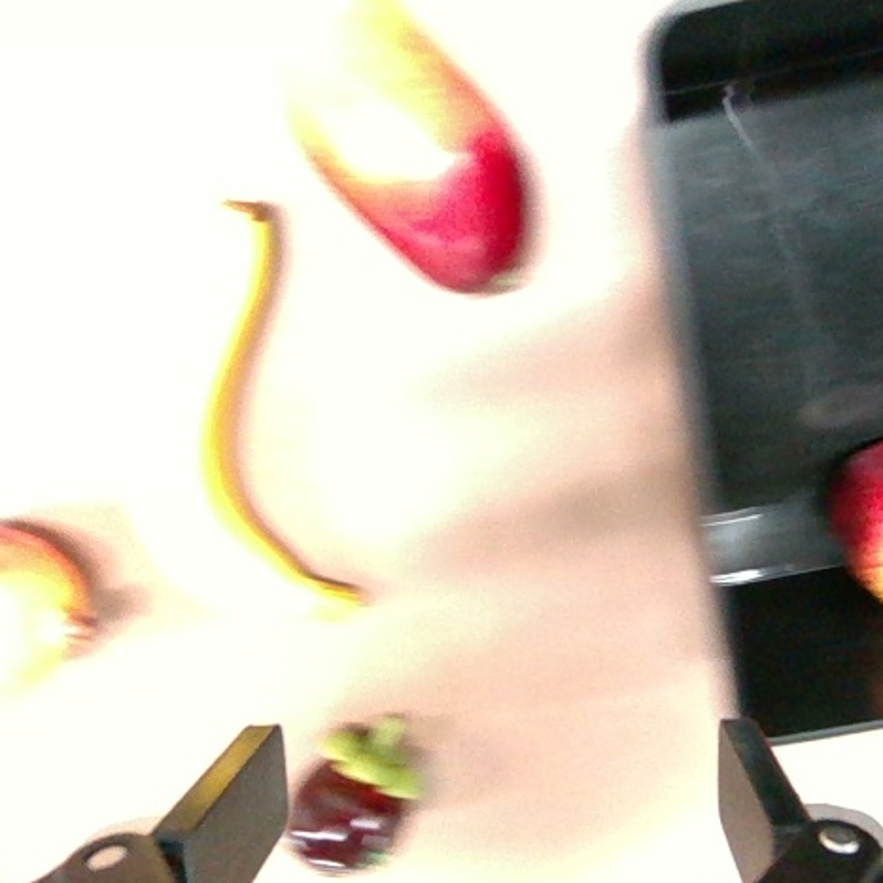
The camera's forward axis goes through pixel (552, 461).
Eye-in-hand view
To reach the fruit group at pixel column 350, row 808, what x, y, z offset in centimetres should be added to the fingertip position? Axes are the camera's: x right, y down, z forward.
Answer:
(-8.6, 10.3, 18.4)
